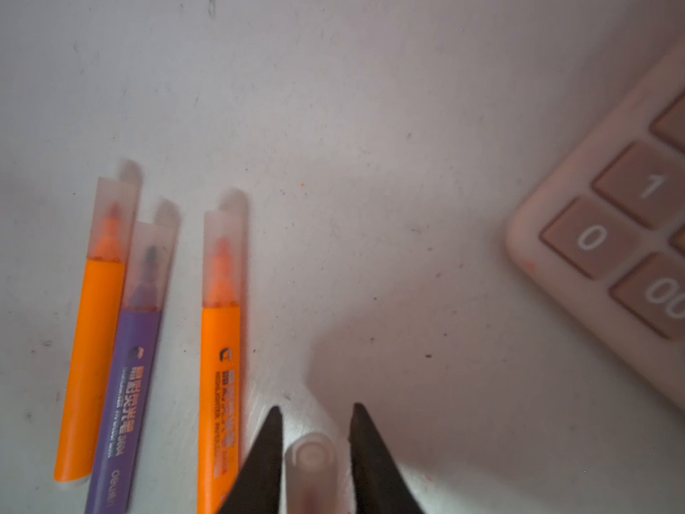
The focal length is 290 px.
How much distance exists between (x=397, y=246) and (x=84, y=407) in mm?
151

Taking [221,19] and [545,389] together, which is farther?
[221,19]

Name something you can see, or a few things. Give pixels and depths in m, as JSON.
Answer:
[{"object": "translucent pale cap", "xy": [311, 458], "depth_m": 0.110}]

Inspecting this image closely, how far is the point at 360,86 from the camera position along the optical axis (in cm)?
11.2

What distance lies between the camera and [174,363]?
123 mm

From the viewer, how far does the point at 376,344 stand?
109 millimetres

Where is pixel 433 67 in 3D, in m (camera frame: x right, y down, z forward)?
(0.032, -0.064, 0.108)

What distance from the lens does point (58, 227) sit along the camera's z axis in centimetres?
13.6

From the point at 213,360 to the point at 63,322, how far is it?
9.9 centimetres

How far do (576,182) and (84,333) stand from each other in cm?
19.0

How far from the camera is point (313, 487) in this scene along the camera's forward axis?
0.108 m

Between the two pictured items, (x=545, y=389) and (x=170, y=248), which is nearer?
(x=545, y=389)

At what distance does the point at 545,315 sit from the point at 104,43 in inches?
8.90

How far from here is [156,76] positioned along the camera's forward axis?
5.06 inches

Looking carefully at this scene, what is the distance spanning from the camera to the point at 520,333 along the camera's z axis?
0.101 m

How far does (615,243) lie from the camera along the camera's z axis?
0.281 ft

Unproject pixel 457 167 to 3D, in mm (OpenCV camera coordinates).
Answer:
(39, -29, 106)

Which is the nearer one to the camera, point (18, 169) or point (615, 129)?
point (615, 129)
